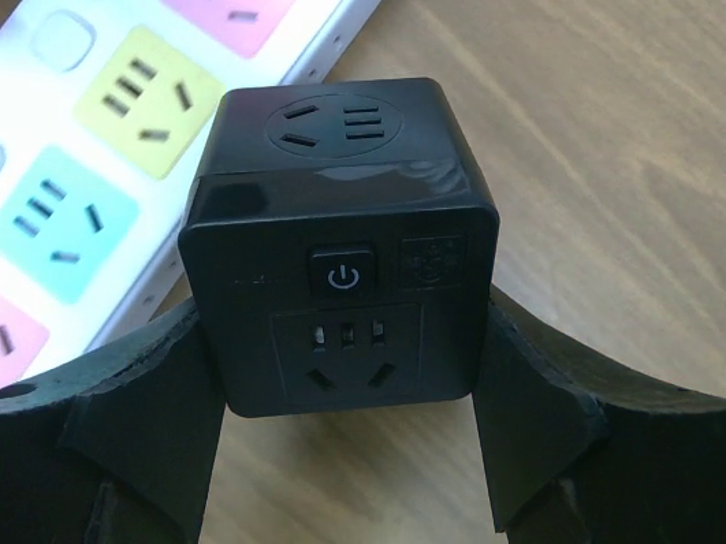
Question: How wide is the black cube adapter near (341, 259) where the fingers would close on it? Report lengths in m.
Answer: 0.058 m

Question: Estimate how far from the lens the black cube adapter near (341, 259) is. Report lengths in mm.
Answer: 101 mm

